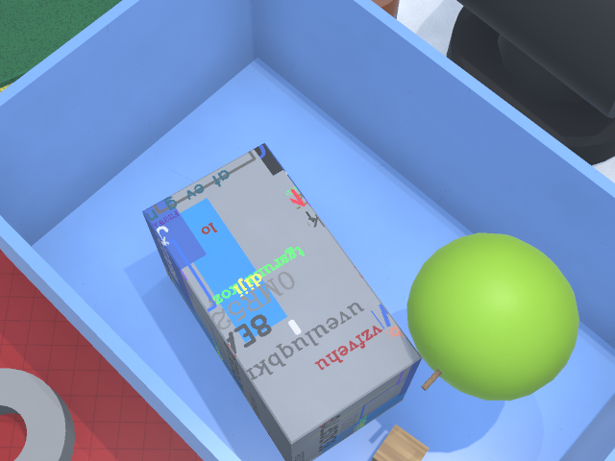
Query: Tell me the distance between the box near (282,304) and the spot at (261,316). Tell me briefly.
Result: roughly 1.0 cm
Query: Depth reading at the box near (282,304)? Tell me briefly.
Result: Depth: 37.9 cm.
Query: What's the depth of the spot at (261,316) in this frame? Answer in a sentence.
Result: The depth is 37.6 cm.
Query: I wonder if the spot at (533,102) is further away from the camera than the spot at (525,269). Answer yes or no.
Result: Yes.
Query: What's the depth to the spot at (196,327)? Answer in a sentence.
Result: The depth is 46.1 cm.
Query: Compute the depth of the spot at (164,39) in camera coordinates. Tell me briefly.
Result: Roughly 44.4 cm.
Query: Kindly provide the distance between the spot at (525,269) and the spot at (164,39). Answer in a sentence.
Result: It's about 22.6 cm.
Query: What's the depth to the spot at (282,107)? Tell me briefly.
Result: About 51.9 cm from the camera.
